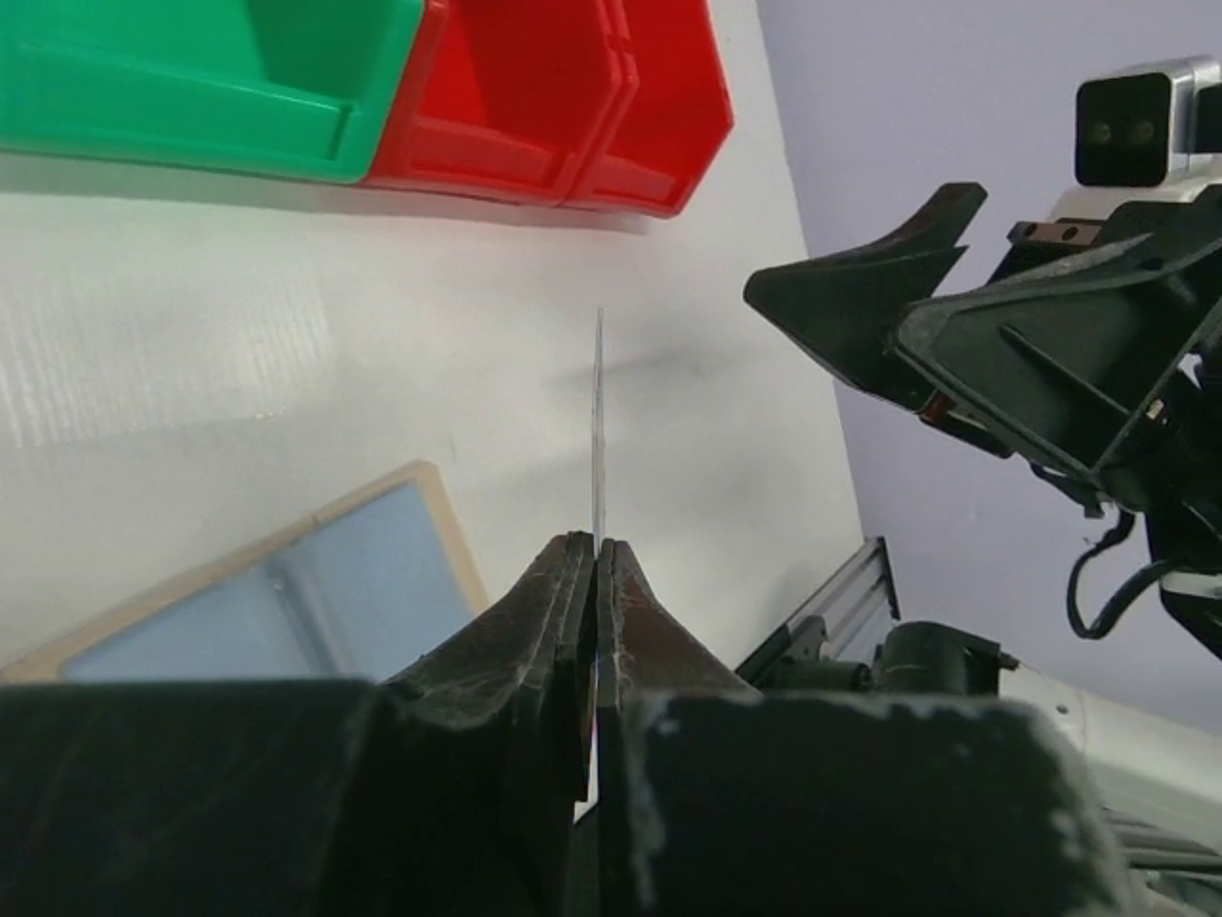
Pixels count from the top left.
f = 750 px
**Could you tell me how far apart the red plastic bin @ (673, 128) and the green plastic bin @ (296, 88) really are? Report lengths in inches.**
9.6

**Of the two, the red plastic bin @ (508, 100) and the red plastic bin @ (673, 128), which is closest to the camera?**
red plastic bin @ (508, 100)

